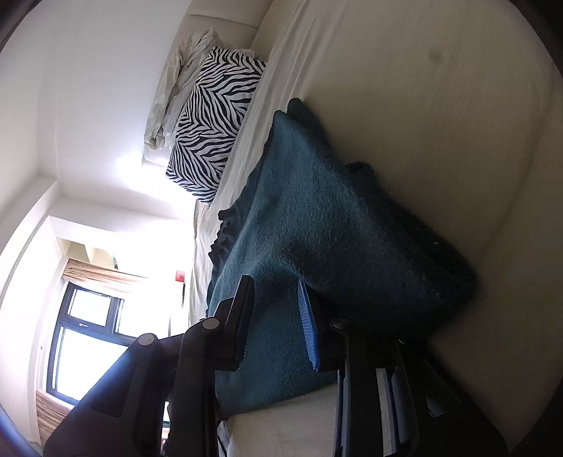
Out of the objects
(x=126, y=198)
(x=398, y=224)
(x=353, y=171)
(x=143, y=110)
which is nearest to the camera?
(x=398, y=224)

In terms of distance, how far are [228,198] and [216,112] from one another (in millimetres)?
352

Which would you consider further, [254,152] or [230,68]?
[230,68]

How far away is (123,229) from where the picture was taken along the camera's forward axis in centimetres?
197.4

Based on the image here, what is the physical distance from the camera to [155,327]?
7.423 feet

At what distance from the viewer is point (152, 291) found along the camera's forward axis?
2419 mm

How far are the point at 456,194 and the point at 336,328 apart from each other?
0.071 m

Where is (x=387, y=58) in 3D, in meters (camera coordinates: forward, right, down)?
(0.100, 0.075, -0.114)

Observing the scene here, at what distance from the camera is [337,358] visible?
0.209 ft

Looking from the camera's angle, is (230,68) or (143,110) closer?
(230,68)

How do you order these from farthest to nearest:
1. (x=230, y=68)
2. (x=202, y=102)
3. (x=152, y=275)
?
1. (x=152, y=275)
2. (x=202, y=102)
3. (x=230, y=68)

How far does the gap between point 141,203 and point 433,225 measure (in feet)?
8.656

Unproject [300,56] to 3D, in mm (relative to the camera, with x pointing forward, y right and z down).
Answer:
(241, 35, -246)

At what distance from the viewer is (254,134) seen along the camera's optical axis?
37.1 centimetres

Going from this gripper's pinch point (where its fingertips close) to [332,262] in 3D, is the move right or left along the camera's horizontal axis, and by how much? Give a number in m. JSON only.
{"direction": "right", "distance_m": 0.030}

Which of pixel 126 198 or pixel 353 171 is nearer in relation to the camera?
pixel 353 171

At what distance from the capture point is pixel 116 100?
131.5 centimetres

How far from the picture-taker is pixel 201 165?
29.39 inches

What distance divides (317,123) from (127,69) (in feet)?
6.793

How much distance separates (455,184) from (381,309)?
0.210 feet

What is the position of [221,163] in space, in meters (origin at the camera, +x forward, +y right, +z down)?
(0.738, -0.197, -0.226)

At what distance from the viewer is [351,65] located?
0.137 metres

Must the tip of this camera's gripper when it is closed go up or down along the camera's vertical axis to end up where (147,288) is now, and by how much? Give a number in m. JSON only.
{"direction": "down", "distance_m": 0.771}

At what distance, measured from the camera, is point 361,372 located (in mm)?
54

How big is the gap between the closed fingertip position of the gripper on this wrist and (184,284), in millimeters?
2814

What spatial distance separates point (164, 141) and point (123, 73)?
4.052ft

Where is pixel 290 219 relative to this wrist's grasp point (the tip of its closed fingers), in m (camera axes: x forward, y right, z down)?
(0.035, 0.010, -0.042)
